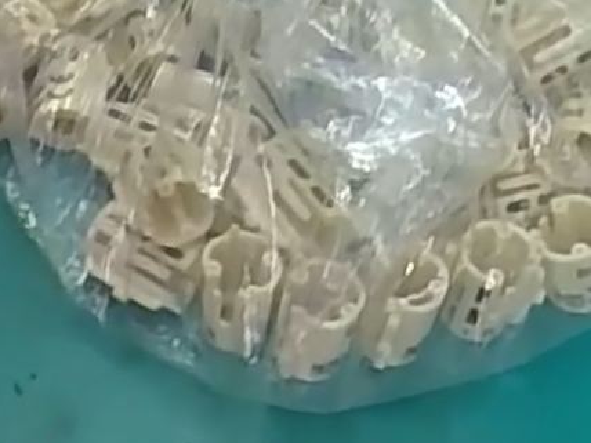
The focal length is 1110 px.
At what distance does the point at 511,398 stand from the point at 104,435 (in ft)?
0.247

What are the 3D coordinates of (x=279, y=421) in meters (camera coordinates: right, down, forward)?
(-0.003, 0.036, 0.201)

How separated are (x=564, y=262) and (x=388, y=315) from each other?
0.035m

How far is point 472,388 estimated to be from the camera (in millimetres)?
209

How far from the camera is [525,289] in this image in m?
0.203

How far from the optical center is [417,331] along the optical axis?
0.657ft

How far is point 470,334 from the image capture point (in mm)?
214

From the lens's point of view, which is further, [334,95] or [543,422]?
[543,422]

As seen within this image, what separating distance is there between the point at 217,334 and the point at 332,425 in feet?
0.087

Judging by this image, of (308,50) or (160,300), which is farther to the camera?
(160,300)

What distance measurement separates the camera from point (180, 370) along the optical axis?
0.205 meters

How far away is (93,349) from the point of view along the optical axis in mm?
205

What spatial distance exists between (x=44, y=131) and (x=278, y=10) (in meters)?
0.075

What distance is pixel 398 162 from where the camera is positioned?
0.577ft

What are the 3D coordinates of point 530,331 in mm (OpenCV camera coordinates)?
(45, 21, 215)

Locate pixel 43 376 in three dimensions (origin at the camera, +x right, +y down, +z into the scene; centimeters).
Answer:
(-4.7, 2.9, 20.3)

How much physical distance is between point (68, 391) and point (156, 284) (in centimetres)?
2.5

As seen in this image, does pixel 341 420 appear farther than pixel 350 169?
Yes

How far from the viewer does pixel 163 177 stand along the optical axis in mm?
196

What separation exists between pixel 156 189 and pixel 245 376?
1.51 inches

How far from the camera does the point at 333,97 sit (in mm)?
176
